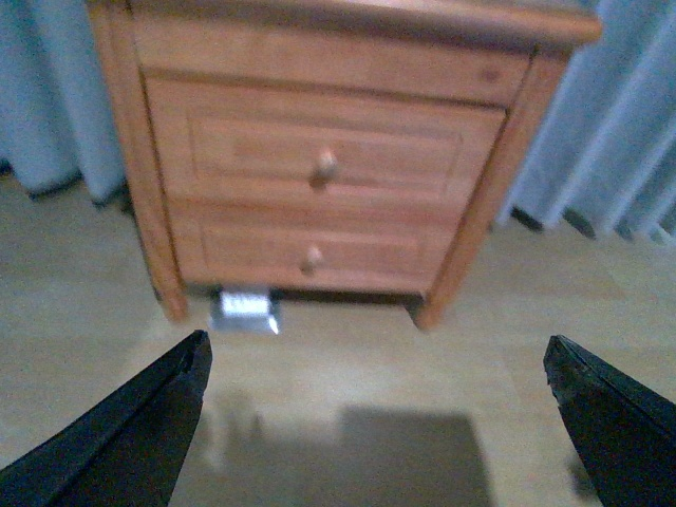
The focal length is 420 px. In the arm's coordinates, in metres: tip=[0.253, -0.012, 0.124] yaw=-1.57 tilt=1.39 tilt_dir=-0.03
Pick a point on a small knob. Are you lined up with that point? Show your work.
Small knob: at (325, 163)
Going straight down, the gripper lands: below the image
Error right in the image: about 0.001 m
Error up in the image: about 0.367 m
Image right, in the arm's axes = (cos(yaw), sin(yaw)) = (cos(-1.57), sin(-1.57)) = (0.001, -1.000)
Image up, in the arm's axes = (-sin(yaw), cos(yaw)) = (1.000, 0.001)
Move = error right * image right + error up * image up = 0.001 * (0.001, -1.000) + 0.367 * (1.000, 0.001) = (0.367, -0.001) m
Target = tip + move = (0.253, -0.012) + (0.367, -0.001) = (0.620, -0.013) m
Length of the move = sqrt(0.367^2 + (-0.001)^2) = 0.367 m
Lined up (within 0.02 m)? 0.367 >= 0.02, so no
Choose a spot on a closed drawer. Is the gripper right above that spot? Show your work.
Closed drawer: at (233, 143)
Going straight down, the gripper lands: below the image
Error right in the image: about -0.100 m
Error up in the image: about 0.361 m
Image right, in the arm's axes = (cos(yaw), sin(yaw)) = (cos(-1.57), sin(-1.57)) = (0.001, -1.000)
Image up, in the arm's axes = (-sin(yaw), cos(yaw)) = (1.000, 0.001)
Move = error right * image right + error up * image up = -0.100 * (0.001, -1.000) + 0.361 * (1.000, 0.001) = (0.361, 0.100) m
Target = tip + move = (0.253, -0.012) + (0.361, 0.100) = (0.614, 0.088) m
Length of the move = sqrt(0.361^2 + 0.100^2) = 0.375 m
Lined up (within 0.02 m)? 0.375 >= 0.02, so no
